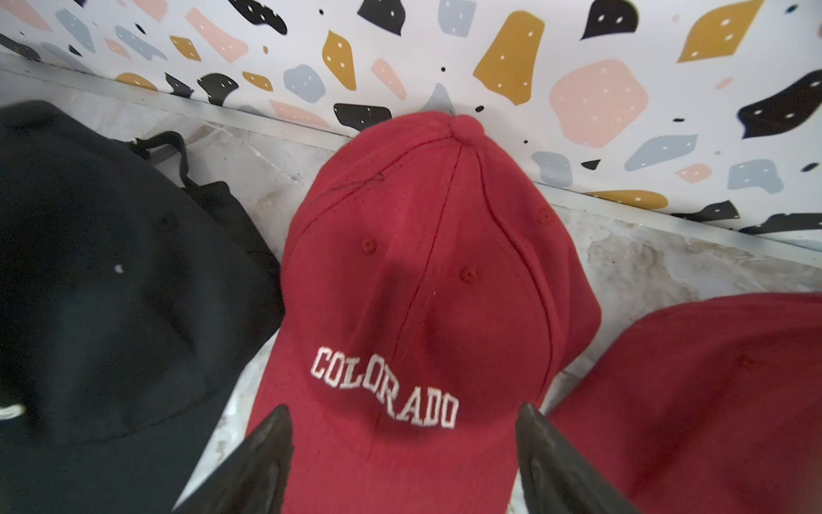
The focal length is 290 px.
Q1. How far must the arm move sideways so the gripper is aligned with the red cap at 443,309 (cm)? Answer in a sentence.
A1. The left/right gap between the gripper fingers and the red cap at 443,309 measures 1.6 centimetres right.

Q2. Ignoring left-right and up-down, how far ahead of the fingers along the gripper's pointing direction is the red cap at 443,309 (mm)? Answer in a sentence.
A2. The approach depth from the fingertips to the red cap at 443,309 is about 41 millimetres.

